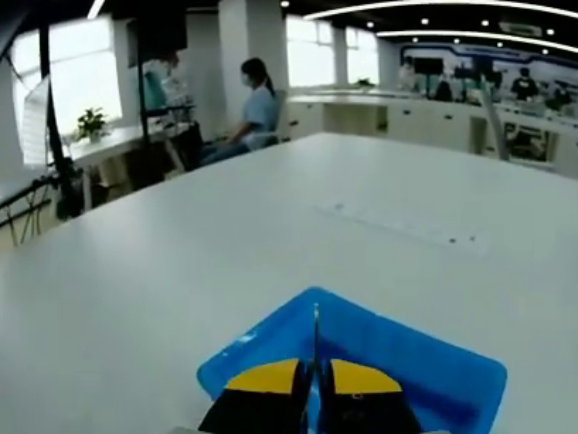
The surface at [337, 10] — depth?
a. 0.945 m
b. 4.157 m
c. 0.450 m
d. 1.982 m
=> b
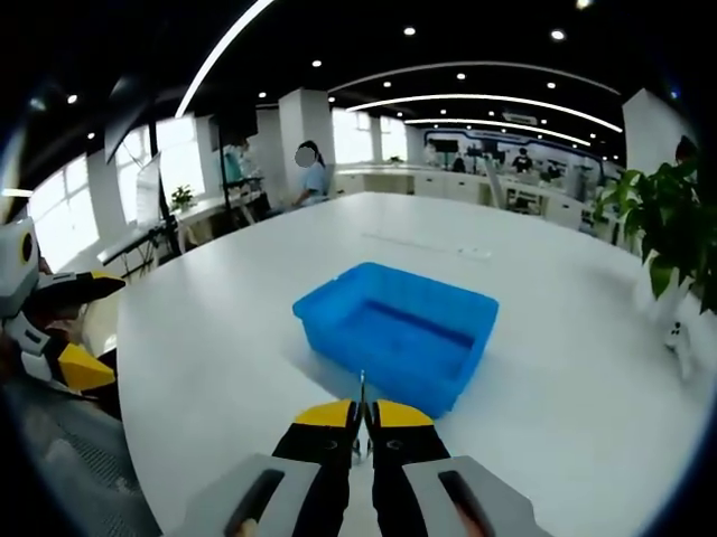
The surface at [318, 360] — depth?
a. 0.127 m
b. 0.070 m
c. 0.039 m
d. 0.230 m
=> d
